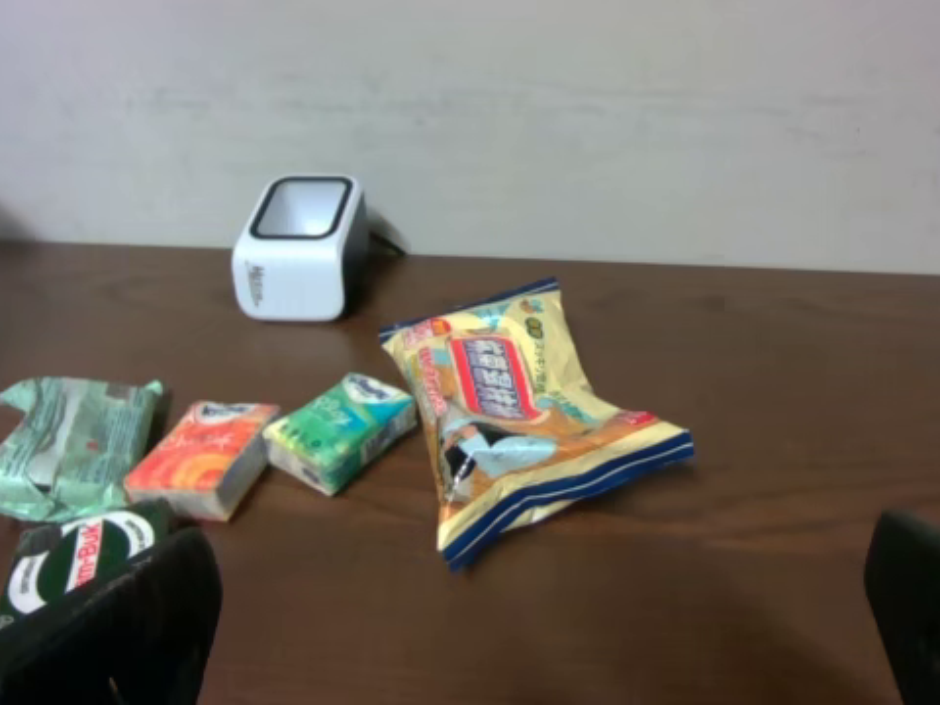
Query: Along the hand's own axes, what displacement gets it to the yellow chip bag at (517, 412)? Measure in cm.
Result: In gripper coordinates, the offset from the fingertips to the yellow chip bag at (517, 412) is 0.8 centimetres to the left, 10.4 centimetres down and 23.0 centimetres forward.
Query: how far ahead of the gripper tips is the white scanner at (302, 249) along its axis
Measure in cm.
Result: About 39.8 centimetres along the axis.
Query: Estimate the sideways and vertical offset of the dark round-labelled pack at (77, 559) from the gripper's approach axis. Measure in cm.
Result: It's 20.1 centimetres to the left and 12.8 centimetres down in the gripper's frame.
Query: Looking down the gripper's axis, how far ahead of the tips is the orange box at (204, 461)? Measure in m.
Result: Roughly 0.195 metres ahead of the tips.
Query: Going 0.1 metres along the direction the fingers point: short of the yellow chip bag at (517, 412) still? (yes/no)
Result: Yes
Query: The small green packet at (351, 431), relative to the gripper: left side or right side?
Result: Left, I think.
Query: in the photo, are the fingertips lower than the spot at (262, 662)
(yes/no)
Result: No.
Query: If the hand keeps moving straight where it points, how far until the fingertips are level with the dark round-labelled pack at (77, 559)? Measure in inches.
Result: Looks like 5.5 inches.
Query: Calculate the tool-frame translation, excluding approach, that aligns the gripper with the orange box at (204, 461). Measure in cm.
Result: The in-plane displacement from the gripper axis to the orange box at (204, 461) amounts to 16.7 centimetres to the left and 11.3 centimetres down.
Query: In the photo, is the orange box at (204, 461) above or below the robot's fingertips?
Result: In the photo, the orange box at (204, 461) is above the robot's fingertips.
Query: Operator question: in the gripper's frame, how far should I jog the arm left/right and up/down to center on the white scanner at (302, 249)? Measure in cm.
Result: The alignment correction needed for the white scanner at (302, 249) in the gripper frame is 17.6 centimetres to the left and 6.0 centimetres down.
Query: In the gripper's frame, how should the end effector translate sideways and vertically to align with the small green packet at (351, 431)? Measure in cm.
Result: To center the small green packet at (351, 431) on the tool axis, the gripper moves 9.8 centimetres to the left and 11.1 centimetres down.
